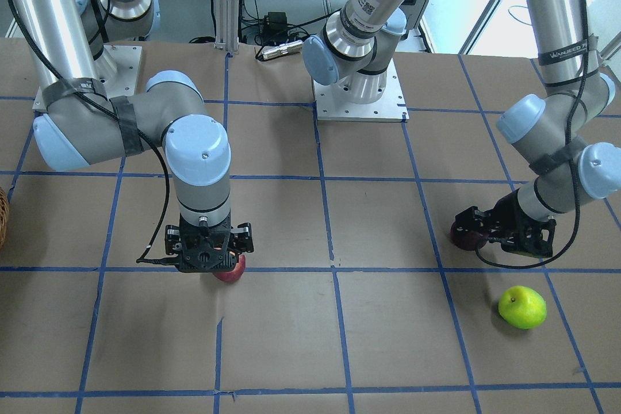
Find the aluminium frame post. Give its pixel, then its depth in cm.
(225, 12), 109.0 cm
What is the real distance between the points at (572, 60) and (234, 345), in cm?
76.1
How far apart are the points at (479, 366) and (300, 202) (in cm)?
49.1
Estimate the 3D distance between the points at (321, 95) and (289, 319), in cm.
62.1
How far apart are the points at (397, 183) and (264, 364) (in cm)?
53.8
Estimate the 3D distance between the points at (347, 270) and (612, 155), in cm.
47.6
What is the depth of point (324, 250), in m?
0.885
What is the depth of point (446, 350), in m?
0.793
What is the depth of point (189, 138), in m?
0.469
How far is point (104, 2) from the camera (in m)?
0.897
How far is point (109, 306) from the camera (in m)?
0.802
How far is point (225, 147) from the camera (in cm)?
47.8
